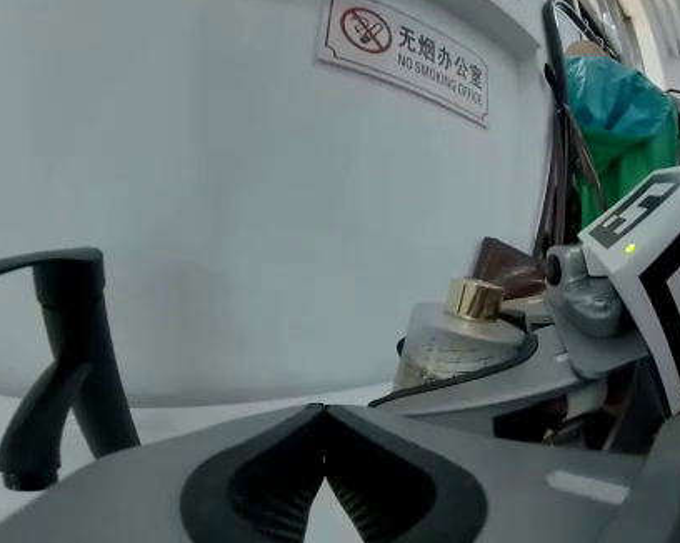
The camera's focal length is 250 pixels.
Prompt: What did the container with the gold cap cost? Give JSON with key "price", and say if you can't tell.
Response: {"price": "can't tell from the photo"}

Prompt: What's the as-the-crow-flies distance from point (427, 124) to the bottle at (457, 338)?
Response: 268mm.

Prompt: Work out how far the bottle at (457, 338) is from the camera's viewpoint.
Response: 111mm.

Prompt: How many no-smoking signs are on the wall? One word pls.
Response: One

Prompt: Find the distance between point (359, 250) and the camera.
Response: 270mm.

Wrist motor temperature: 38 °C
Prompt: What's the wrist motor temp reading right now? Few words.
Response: 38 °C

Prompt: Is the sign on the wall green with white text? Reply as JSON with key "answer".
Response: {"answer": "no"}

